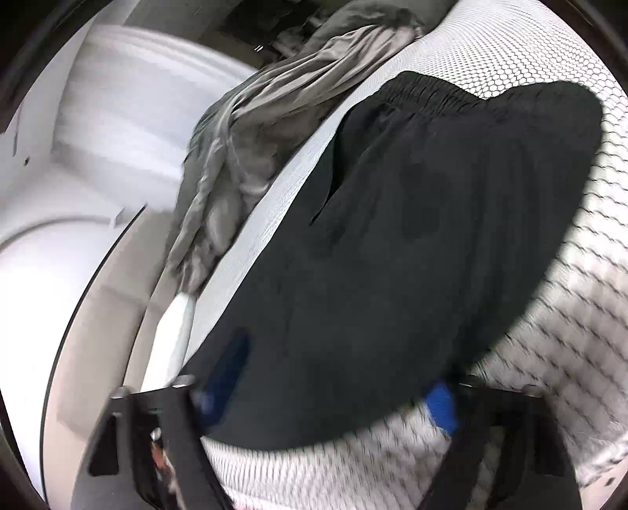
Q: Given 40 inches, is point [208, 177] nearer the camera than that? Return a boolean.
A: true
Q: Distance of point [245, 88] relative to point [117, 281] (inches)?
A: 60 inches
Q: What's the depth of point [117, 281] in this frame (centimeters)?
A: 122 centimeters
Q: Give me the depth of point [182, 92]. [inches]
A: 50 inches
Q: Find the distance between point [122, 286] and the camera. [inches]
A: 48 inches
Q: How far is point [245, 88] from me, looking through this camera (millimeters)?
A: 546 millimeters
